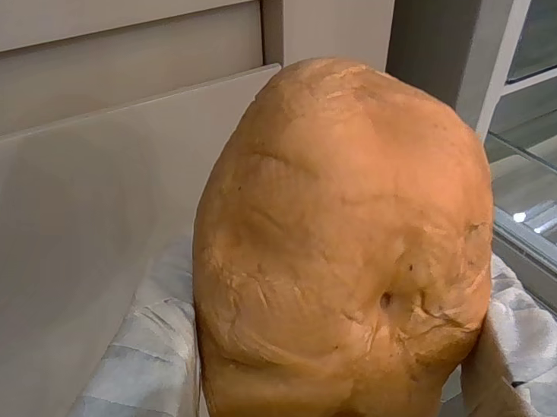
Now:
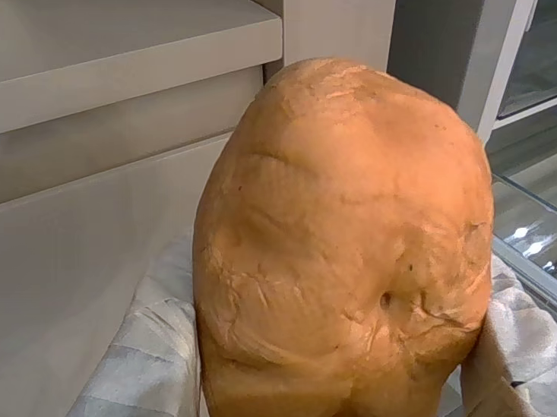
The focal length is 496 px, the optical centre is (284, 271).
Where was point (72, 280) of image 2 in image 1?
[56, 236]
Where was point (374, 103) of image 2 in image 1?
moved
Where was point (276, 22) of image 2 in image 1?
out of view
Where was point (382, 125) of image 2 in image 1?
moved
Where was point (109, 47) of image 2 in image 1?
out of view
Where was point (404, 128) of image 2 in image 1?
moved
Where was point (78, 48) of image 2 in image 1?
out of view
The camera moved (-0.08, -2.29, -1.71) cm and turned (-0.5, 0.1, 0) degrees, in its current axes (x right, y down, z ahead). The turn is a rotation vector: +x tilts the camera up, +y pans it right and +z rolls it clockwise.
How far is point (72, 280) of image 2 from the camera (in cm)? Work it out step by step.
Same point in image 1: (56, 236)
Lens distortion: small
Corrected for the turn = (56, 236) rotated by (0.5, -0.1, 0) degrees = (55, 232)
Shift in y = 232 − 280 = -48 px
Pixels from centre = 232 − 271 = -39 px
Depth = (focal length × move down − pixels from centre × move ahead) / shift = (496 × (-2.29) − (-39) × (-1.71)) / (-48) = (-1135.84 − 66.69) / (-48) = -1202.53 / (-48) = 25.1 cm
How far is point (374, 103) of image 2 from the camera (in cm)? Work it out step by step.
Same point in image 1: it moved, so can't triangulate
Depth ≈ 10.7 cm
